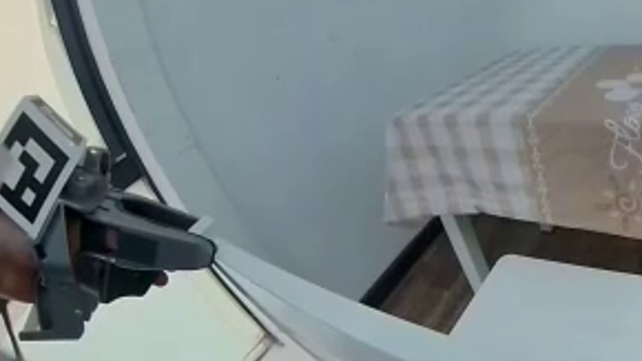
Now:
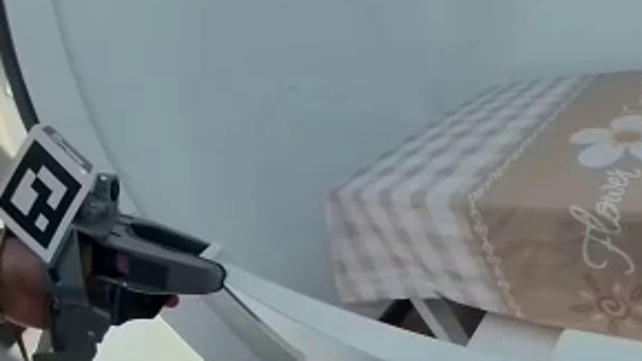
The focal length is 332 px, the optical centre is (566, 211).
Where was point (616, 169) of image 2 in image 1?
[634, 102]
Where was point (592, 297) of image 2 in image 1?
[612, 196]
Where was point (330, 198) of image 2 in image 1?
[393, 123]
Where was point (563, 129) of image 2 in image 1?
[591, 78]
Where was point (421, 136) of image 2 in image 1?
[464, 83]
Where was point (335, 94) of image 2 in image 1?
[370, 49]
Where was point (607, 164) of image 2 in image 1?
[627, 99]
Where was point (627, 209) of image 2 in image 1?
out of view
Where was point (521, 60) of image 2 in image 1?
[541, 30]
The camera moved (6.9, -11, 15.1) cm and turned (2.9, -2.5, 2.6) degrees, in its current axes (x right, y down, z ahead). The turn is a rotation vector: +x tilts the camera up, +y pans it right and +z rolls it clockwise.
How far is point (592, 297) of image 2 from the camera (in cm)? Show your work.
In image 1: (612, 196)
Lens distortion: small
Corrected for the turn = (612, 196) rotated by (-2.9, 2.5, -2.6) degrees = (626, 210)
Parallax in y = 210 - 297 = -87 px
Pixels from centre = 210 - 211 = -1 px
Depth = (focal length * move down - pixels from centre * move ahead) / parallax = (332 * (-11) - (-1) * 15.1) / (-87) = (-3652 - (-15.1)) / (-87) = -3636.9 / (-87) = 41.8 cm
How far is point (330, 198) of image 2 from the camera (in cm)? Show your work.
In image 1: (393, 123)
Lens distortion: too large to triangulate
Estimated depth ≈ 50.4 cm
